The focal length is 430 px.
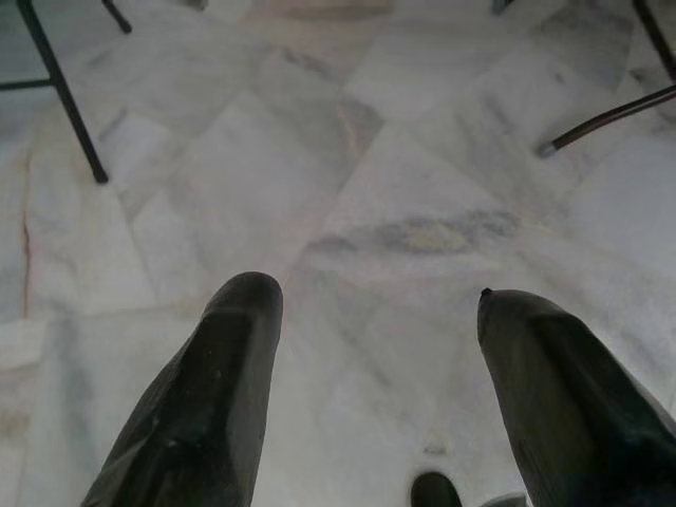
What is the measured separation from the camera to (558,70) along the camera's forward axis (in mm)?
924

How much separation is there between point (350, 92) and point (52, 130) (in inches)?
25.50

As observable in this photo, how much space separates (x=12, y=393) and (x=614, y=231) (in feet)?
3.569

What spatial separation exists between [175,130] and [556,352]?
0.963 m

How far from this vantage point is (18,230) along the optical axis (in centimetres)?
83.9

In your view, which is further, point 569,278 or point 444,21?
point 444,21

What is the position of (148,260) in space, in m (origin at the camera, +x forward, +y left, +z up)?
(0.804, 0.362, -0.014)

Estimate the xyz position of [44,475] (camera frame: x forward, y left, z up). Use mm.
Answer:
(659, 457, -344)

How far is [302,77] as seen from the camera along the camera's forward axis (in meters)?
0.948

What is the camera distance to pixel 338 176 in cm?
85.4

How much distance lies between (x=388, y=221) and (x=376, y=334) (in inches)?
8.54

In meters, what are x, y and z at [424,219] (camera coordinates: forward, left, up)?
(0.806, -0.155, 0.063)

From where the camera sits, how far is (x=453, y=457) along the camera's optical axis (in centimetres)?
63.5

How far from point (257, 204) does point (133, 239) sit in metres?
0.245

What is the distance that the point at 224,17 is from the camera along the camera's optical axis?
1029mm

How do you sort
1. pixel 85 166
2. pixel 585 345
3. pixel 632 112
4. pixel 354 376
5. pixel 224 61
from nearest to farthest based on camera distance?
1. pixel 585 345
2. pixel 354 376
3. pixel 632 112
4. pixel 85 166
5. pixel 224 61

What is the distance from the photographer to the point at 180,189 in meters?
0.857

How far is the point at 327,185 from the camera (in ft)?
2.782

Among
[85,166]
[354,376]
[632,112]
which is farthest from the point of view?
[85,166]

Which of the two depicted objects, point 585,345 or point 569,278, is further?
point 569,278

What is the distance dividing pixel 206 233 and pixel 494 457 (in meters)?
0.620

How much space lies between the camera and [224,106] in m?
0.927

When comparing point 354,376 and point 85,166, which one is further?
point 85,166
